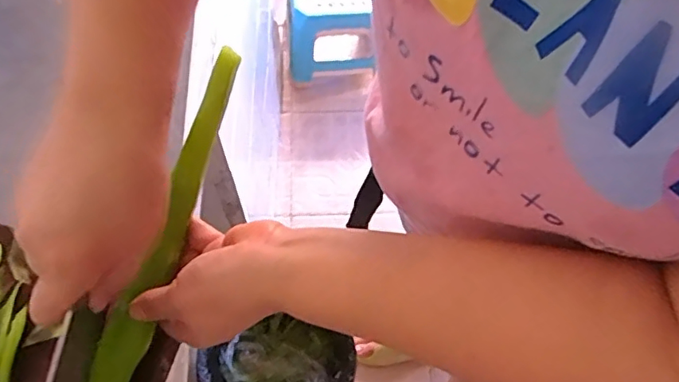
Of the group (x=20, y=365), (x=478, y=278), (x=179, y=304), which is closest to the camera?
(x=478, y=278)

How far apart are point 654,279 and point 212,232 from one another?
268mm

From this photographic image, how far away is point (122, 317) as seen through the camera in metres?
0.35

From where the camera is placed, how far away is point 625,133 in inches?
7.38

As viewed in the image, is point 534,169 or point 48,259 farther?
point 48,259

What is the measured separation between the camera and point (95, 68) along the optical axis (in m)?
0.29

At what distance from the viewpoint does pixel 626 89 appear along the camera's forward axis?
0.596 ft

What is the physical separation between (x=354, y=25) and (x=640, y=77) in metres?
1.19

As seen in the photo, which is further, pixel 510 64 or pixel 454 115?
pixel 454 115

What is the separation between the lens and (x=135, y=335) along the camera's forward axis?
357 mm

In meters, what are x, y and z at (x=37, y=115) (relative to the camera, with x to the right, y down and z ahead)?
(-0.275, -0.067, 0.513)

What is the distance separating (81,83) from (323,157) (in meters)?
1.06

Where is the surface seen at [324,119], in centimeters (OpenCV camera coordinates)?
(-3.6, -17.3, 138.3)

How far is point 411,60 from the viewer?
0.883 feet

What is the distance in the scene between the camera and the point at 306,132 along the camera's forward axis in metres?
1.38

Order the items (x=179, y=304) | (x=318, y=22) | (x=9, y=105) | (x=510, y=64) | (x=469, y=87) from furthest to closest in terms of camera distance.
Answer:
(x=318, y=22)
(x=9, y=105)
(x=179, y=304)
(x=469, y=87)
(x=510, y=64)

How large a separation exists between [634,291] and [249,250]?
19.6 centimetres

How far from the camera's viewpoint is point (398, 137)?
338mm

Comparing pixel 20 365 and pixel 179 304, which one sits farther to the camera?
pixel 20 365

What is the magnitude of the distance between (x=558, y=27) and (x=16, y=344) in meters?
0.39

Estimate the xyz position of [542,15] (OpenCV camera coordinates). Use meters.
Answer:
(0.074, -0.064, 0.206)

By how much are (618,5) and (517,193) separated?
9.5 cm

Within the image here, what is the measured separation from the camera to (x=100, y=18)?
0.29 meters
